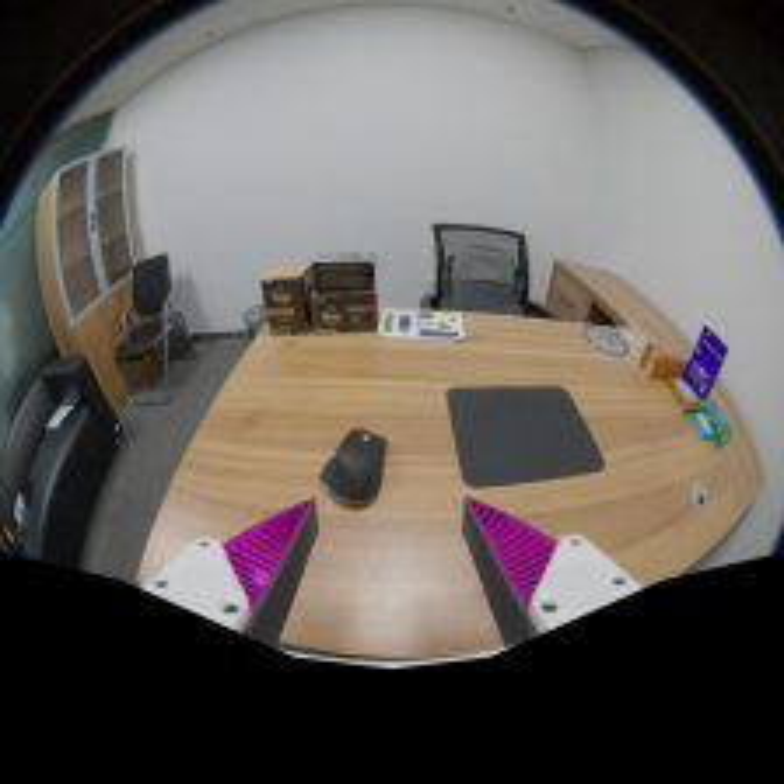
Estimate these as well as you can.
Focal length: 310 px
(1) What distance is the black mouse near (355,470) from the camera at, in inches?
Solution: 14.3
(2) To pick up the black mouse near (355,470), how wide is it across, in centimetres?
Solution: 6.1
